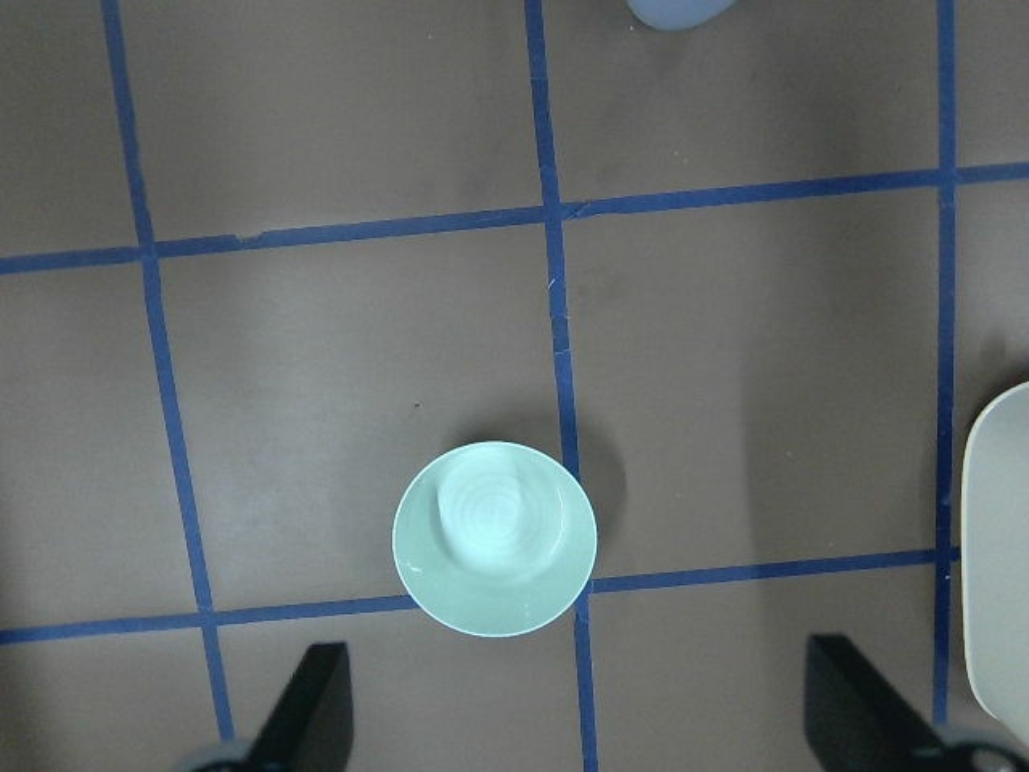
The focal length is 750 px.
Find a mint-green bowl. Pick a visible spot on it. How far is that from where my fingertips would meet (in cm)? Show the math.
Where the fingertips would meet: at (572, 655), depth ≈ 16.0 cm
Mint-green bowl: at (494, 526), depth ≈ 47.6 cm
Forward = object depth - fingertip depth = 47.6 - 16.0 = 31.6 cm
Right of the fingertips ≈ -2.7 cm
Down from the fingertips ≈ 3.2 cm
Straight-line distance = √(forward² + right² + down²) = √(31.6² + (-2.7)² + 3.2²) = 31.9 cm
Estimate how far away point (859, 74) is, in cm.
43.2
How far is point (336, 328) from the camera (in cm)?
45.6
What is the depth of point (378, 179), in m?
0.44
